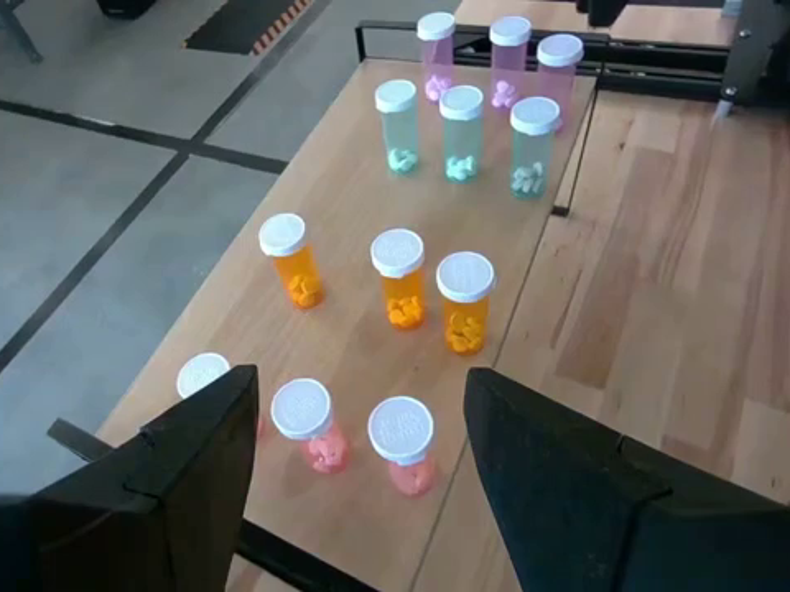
Camera-relative depth: does the pale purple-pink bottle at (511,30) move closer or farther to get to the pink bottle at (303,413)?
Answer: closer
To reach the pale purple-pink bottle at (511,30) in this image, which way should the white cap at (402,418) go vertically?
Answer: up
Take the pink bottle at (303,413) as the reference point: in the frame, is the pale purple-pink bottle at (511,30) up or down from it?
Answer: up
With respect to the camera, is the pale purple-pink bottle at (511,30) moved farther or closer when it's brought to the white cap at (402,418)?
Answer: closer
With the pink bottle at (303,413) as the goal, is the required motion of the pale purple-pink bottle at (511,30) to the left or to the right in the image?
Answer: left
Is the measured width of the white cap at (402,418) below 1 centimeter?
Answer: no
